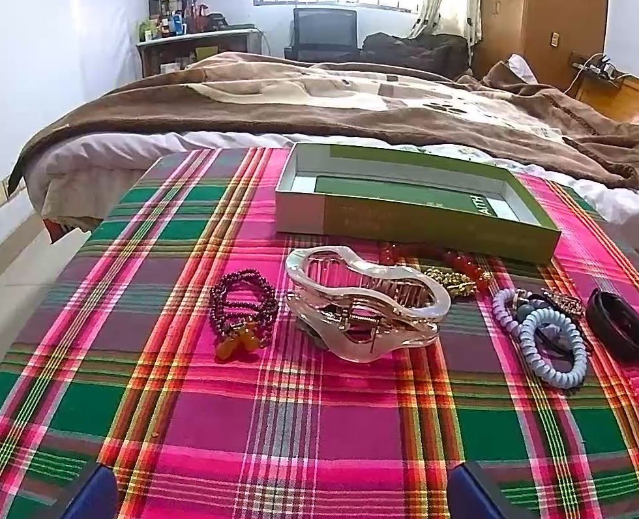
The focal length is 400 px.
**Give me the depth of the point at (366, 270). In inches, please. Roughly is fine. Leave out the unit.**
9

**Looking at this photo, what's the depth of the point at (493, 468) in inches? Roughly is fine. Leave out the unit.**
6

**Estimate the distance that separates the point at (293, 30) and the point at (493, 468). In inches, please. Roughly is fine. Leave out the unit.**
113

**Is the point at (490, 111) more than 100 inches from where the picture was taken? Reply YES or NO.**
NO

**Find the distance between the point at (490, 111) and the point at (559, 278). In inches, please. Roughly is fine. Leave out the unit.**
48

**Give the depth of the point at (321, 59) relative to the camera. In inches, please. Roughly is fine. Leave out the unit.**
100

**How far apart, point to point, are the point at (321, 59) and the point at (216, 326) in inches? Roughly is fine. Leave out the unit.**
107

